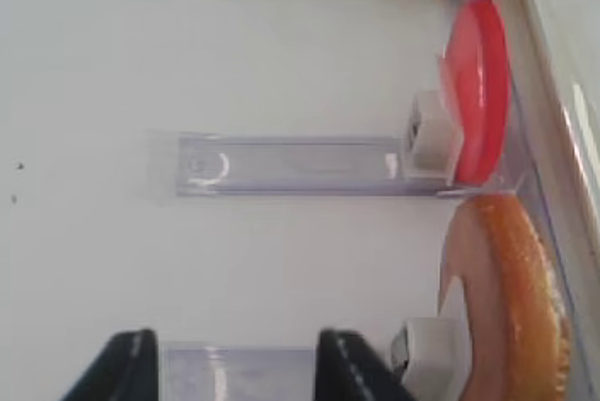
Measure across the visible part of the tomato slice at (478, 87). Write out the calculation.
Actual size ≈ 7.5 cm
Opposite edges: (470, 3), (488, 178)
Apparent size = √((488 − 470)² + (178 − 3)²) = 176 px
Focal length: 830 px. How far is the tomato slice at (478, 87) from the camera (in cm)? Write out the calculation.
Distance = focal length × actual size ÷ apparent size = 830 × 7.5 ÷ 176 = 35.4 cm
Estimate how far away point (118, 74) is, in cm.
44.6
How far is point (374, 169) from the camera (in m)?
0.403
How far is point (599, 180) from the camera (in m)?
0.396
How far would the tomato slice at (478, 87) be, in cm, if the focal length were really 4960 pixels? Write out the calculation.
Distance = focal length × actual size ÷ apparent size = 4960 × 7.5 ÷ 176 = 211.4 cm
